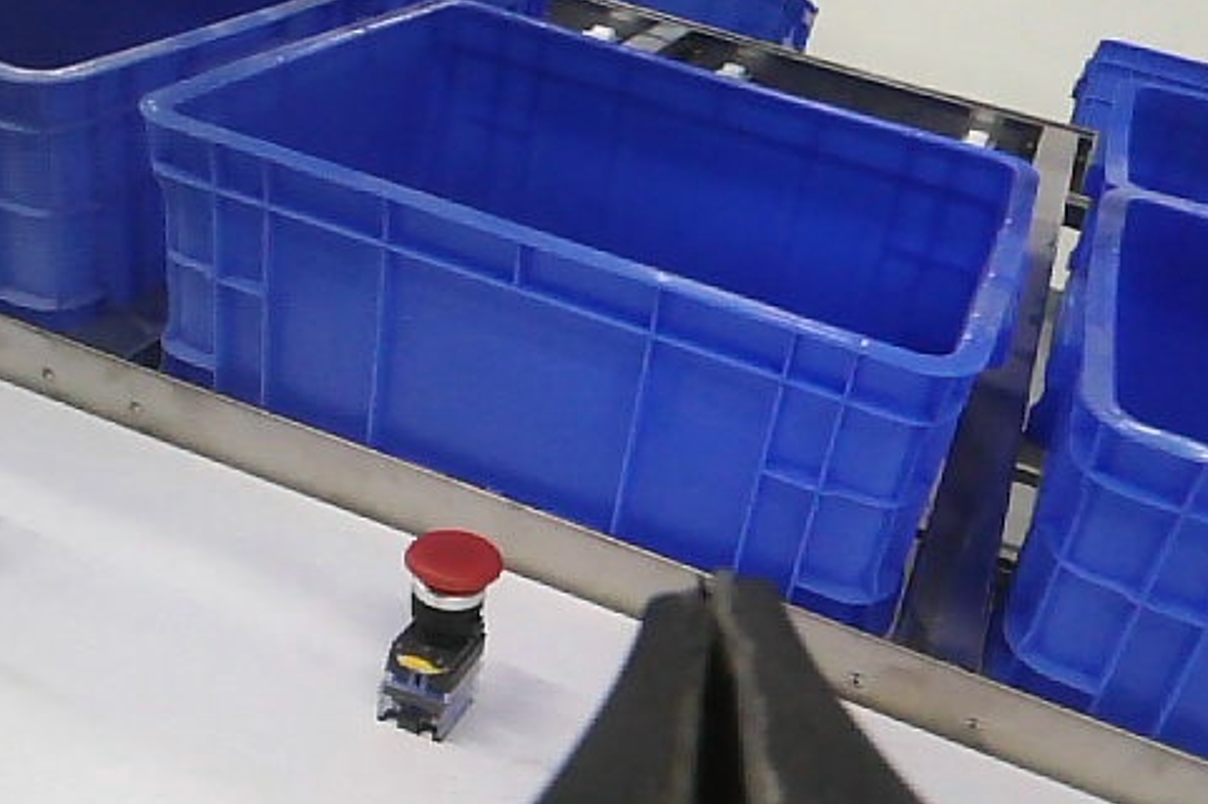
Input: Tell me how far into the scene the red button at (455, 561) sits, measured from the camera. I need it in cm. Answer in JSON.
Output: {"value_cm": 48.9}
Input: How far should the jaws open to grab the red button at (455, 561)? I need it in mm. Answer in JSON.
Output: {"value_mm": 36}
